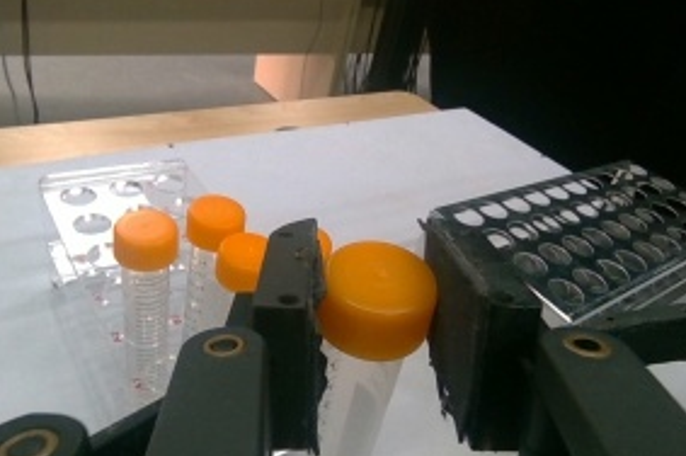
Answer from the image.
### If the arm picks up objects in order from the right of the image to the left, which does it grab first, the orange cap at (144, 229) or the orange-capped tube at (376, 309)?
The orange-capped tube

### If I flick the orange cap at (144, 229) sideways toward whichever left-or-right border of the image is closest, does it go right or left?
Left

### After a left-right mirror of this image, would the part of the perforated metal rack at (612, 241) sit in the right or left half?
Left

### With y measured upward from the image's bottom edge, which of the orange-capped tube or the orange cap at (144, 229) comes first when sorting by y descending?
The orange cap

### Suppose a sound pulse were emitted from the camera. Which would it hit later, the orange cap at (144, 229) or the orange-capped tube?
The orange cap

